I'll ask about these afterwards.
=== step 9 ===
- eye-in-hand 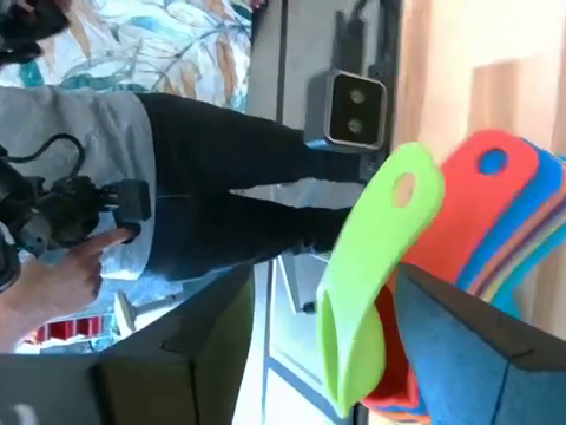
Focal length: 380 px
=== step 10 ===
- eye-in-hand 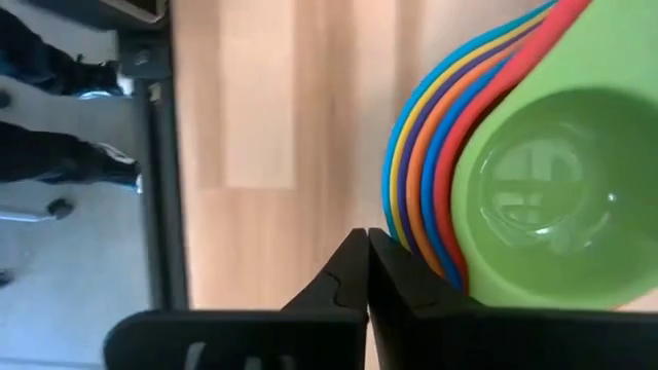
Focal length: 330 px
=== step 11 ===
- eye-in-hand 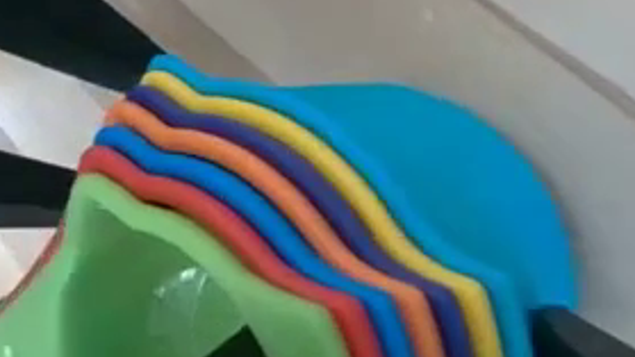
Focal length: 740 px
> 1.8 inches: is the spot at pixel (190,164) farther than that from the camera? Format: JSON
{"answer": true}
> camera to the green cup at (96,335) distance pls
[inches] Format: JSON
{"answer_in": 5}
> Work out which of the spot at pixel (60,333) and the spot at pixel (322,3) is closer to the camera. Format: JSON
{"answer": "spot at pixel (60,333)"}
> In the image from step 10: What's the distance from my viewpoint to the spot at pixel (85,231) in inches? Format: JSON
{"answer_in": 36}
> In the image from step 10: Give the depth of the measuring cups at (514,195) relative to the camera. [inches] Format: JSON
{"answer_in": 5}
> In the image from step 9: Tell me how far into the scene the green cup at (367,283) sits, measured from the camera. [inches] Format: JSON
{"answer_in": 4}
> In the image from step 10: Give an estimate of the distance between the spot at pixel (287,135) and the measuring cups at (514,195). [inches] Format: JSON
{"answer_in": 4}
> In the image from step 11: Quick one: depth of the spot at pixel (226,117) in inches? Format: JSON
{"answer_in": 4}
